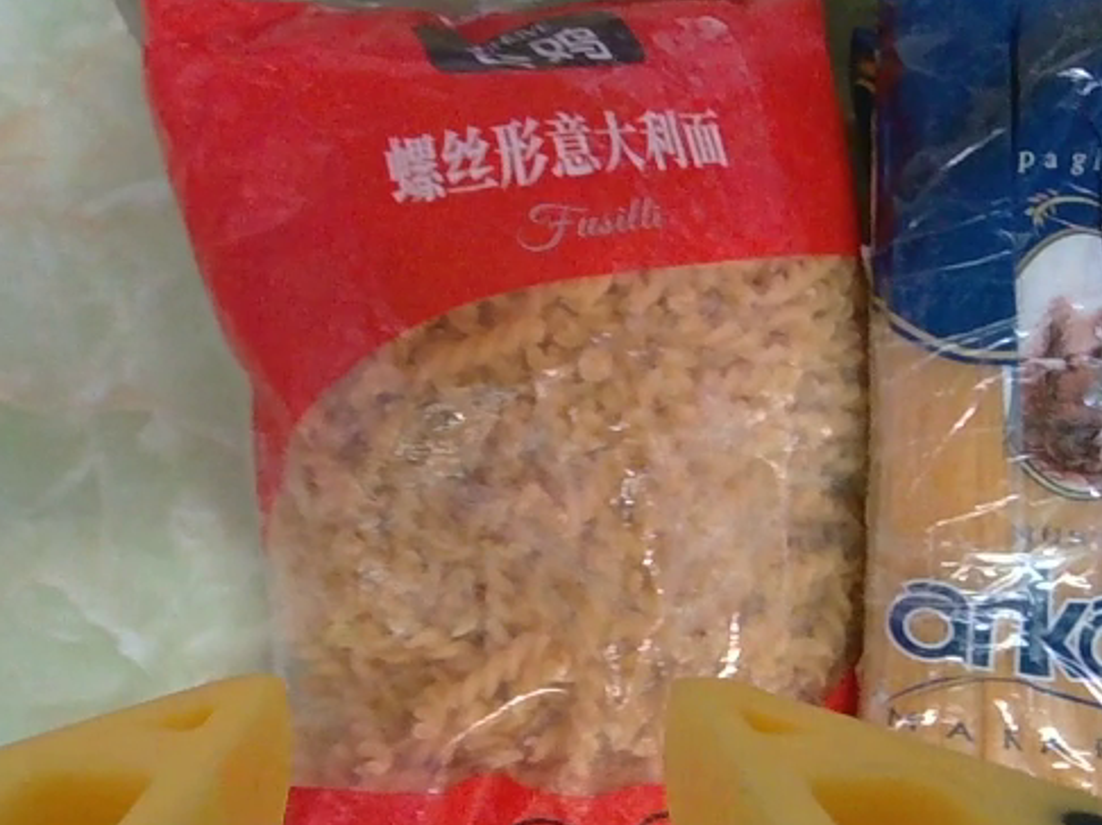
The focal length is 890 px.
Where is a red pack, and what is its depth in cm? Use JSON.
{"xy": [529, 273], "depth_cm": 17.9}
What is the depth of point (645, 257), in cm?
18.4
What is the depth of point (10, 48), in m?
0.248
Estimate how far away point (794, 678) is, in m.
0.192
